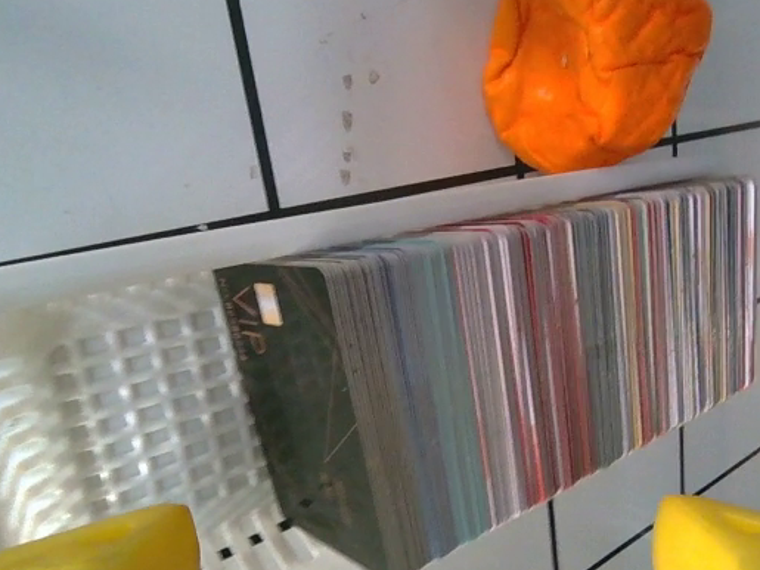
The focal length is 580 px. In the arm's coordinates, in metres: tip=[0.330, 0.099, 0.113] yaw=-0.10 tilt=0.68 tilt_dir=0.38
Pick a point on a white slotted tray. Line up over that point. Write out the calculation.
White slotted tray: at (92, 397)
Spot straight below the gripper: (225, 389)
Offset right in the image ≈ -0.035 m
Offset up in the image ≈ 0.004 m
Image right, in the arm's axes = (cos(yaw), sin(yaw)) = (cos(-0.10), sin(-0.10)) = (0.995, -0.100)
Image up, in the arm's axes = (-sin(yaw), cos(yaw)) = (0.100, 0.995)
Move = offset right * image right + offset up * image up = -0.035 * (0.995, -0.100) + 0.004 * (0.100, 0.995) = (-0.034, 0.007) m
Target = tip + move = (0.330, 0.099) + (-0.034, 0.007) = (0.296, 0.106) m
Length of the move = sqrt((-0.034)^2 + 0.007^2) = 0.035 m
Already lined up (within 0.02 m)? 0.035 >= 0.02, so no
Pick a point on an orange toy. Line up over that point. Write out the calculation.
Orange toy: at (601, 36)
Spot straight below the gripper: (225, 389)
Offset right in the image ≈ 0.096 m
Offset up in the image ≈ 0.098 m
Image right, in the arm's axes = (cos(yaw), sin(yaw)) = (cos(-0.10), sin(-0.10)) = (0.995, -0.100)
Image up, in the arm's axes = (-sin(yaw), cos(yaw)) = (0.100, 0.995)
Move = offset right * image right + offset up * image up = 0.096 * (0.995, -0.100) + 0.098 * (0.100, 0.995) = (0.105, 0.088) m
Target = tip + move = (0.330, 0.099) + (0.105, 0.088) = (0.435, 0.187) m
Length of the move = sqrt(0.105^2 + 0.088^2) = 0.137 m
Already lined up (within 0.02 m)? 0.137 >= 0.02, so no
